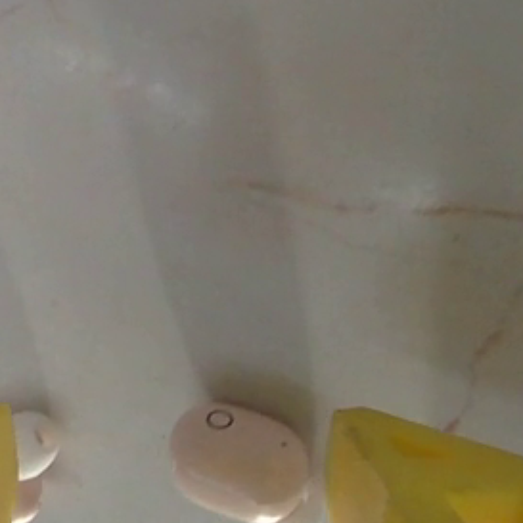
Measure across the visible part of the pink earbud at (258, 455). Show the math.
Actual span ≈ 1.5 cm
Opposite edges: (225, 516), (277, 422)
Apparent span = sqrt((277 - 225)^2 + (516 - 422)^2) = 107 px
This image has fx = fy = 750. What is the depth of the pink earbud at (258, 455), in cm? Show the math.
Depth = focal length * actual span / apparent span = 750 * 1.5 / 107 = 10.5 cm
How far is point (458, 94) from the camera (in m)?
0.081
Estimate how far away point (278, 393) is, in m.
0.113
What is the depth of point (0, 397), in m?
0.146
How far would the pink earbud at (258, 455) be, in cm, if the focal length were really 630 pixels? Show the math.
Depth = focal length * actual span / apparent span = 630 * 1.5 / 107 = 8.8 cm
